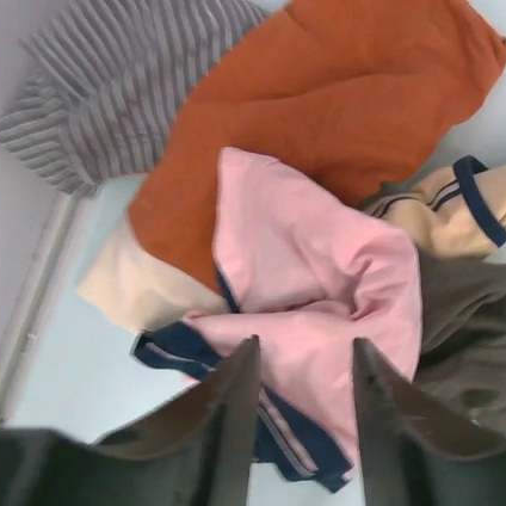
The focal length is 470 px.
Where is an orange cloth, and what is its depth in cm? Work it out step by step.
Location: (345, 90)
Opposite edges: (233, 50), (374, 194)
Span in the image = √((374 − 233)² + (194 − 50)²) = 202 px
True span ≈ 10.1 cm
Depth = focal length × true span ÷ span in the image = 470 × 10.1 ÷ 202 = 23.5 cm
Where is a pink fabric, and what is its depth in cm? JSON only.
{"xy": [321, 275], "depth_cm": 21.7}
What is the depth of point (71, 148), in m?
0.241
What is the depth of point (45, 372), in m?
0.315
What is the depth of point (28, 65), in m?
0.260
